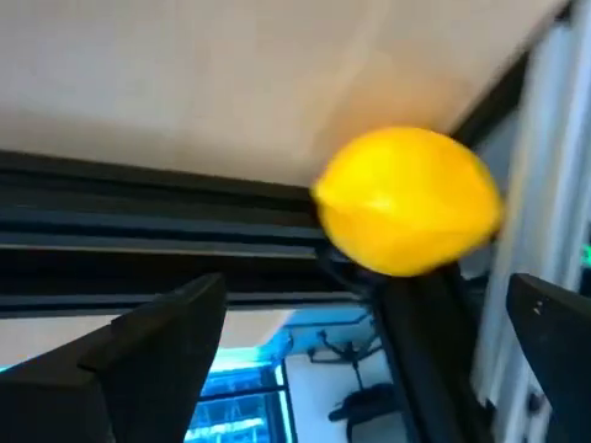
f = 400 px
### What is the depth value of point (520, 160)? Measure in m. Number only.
0.125

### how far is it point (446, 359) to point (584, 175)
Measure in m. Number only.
0.079

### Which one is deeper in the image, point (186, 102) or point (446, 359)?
point (446, 359)

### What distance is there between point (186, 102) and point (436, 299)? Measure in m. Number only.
0.112

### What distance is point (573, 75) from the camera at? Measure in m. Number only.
0.111

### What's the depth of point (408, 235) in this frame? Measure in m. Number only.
0.117

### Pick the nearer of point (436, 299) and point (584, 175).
point (584, 175)

